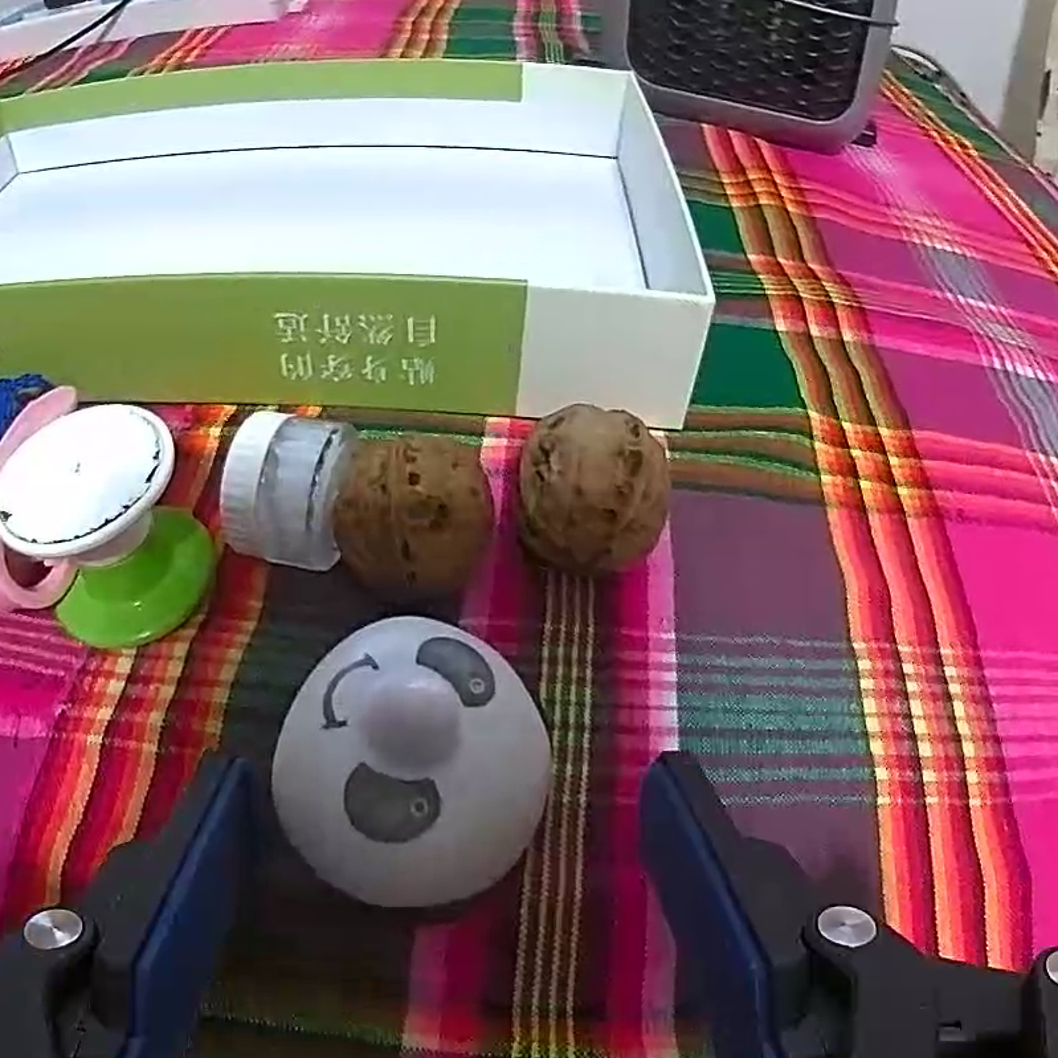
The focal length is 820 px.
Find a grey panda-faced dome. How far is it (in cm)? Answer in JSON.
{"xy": [408, 781], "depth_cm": 10.4}
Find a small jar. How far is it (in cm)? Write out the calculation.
Location: (289, 490)
Endpoints: (272, 564), (296, 416)
Span in the image = √((296 − 272)² + (564 − 416)²) = 150 px
Physical span ≈ 2.6 cm
Distance = focal length × physical span / span in the image = 820 × 2.6 / 150 = 14.2 cm
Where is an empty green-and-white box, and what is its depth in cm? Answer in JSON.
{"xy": [302, 205], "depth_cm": 23.6}
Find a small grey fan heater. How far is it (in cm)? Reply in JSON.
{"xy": [752, 0], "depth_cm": 23.6}
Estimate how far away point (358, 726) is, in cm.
10.6
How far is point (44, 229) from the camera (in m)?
0.237
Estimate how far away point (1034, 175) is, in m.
0.315
